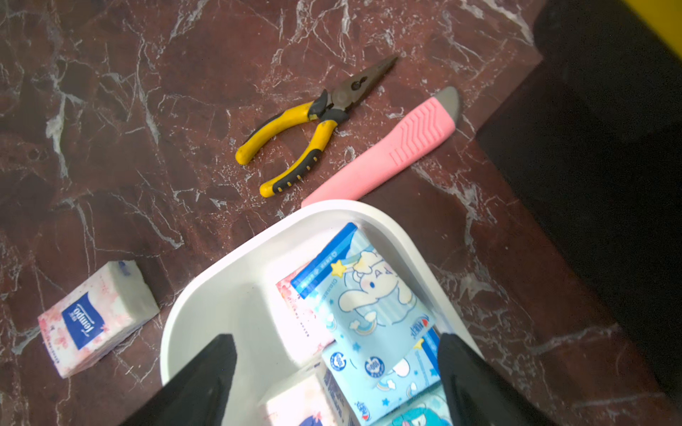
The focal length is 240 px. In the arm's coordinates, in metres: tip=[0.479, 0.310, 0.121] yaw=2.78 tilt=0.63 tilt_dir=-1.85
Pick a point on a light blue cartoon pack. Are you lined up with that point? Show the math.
Light blue cartoon pack: pixel (349, 284)
Where the gripper would land if lowered straight down: (340, 318)
Offset right in the image ≈ 0.004 m
Offset up in the image ≈ 0.017 m
Image right, in the arm's axes = (cos(yaw), sin(yaw)) = (cos(2.78), sin(2.78)) = (-0.935, 0.354)
Image up, in the arm's axes = (-sin(yaw), cos(yaw)) = (-0.354, -0.935)
Move = offset right × image right + offset up × image up = 0.004 × (-0.935, 0.354) + 0.017 × (-0.354, -0.935) = (-0.010, -0.014) m
Goal = tip + move = (0.479, 0.310) + (-0.010, -0.014) = (0.469, 0.296) m
Length of the move = √((-0.010)² + (-0.014)²) = 0.017 m
Lined up (within 0.02 m)? 0.017 < 0.02, so yes
